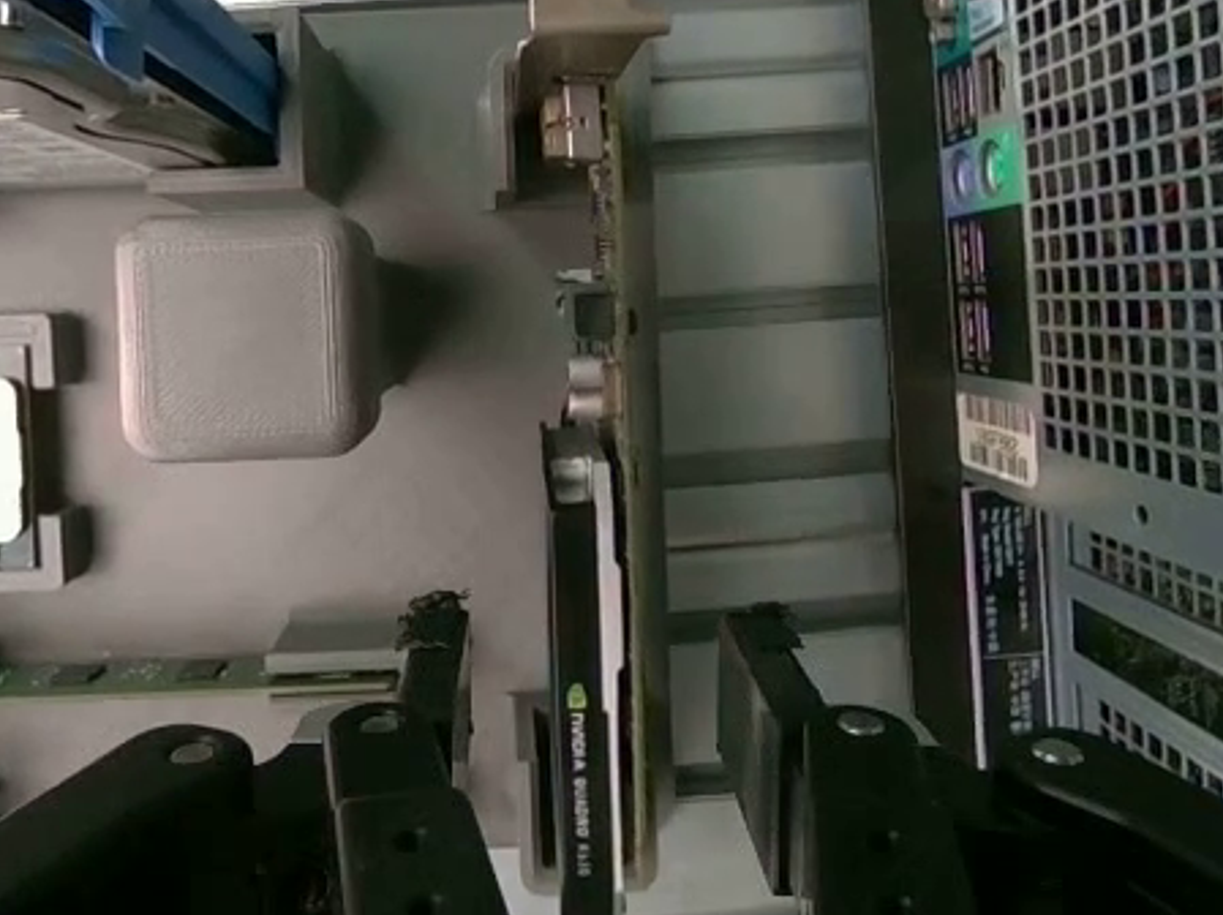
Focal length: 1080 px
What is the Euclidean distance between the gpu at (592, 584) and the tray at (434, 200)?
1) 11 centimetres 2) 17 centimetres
1) 11 centimetres

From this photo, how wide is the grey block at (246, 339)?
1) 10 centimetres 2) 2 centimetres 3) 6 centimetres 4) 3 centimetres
4) 3 centimetres

